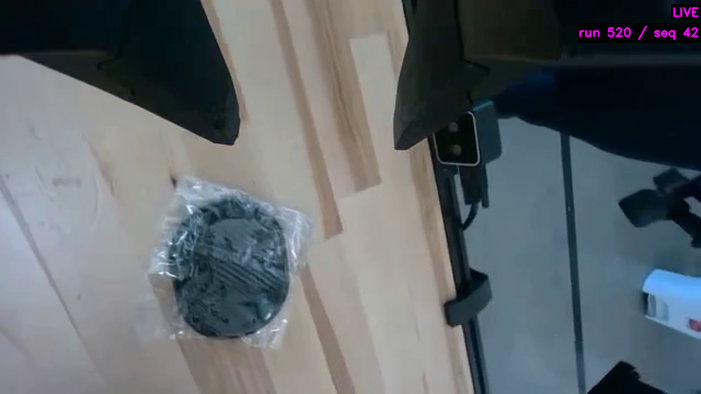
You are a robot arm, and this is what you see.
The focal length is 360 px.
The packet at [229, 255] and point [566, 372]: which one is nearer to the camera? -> The packet at [229, 255]
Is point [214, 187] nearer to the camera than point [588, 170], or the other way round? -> Point [214, 187]
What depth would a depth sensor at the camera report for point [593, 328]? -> Approx. 208.2 cm
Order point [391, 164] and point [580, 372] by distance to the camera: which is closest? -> Point [391, 164]
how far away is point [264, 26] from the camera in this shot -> Approx. 22.7 cm
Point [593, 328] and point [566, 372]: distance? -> Approx. 30.7 cm
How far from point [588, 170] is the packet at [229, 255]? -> Approx. 209.3 cm
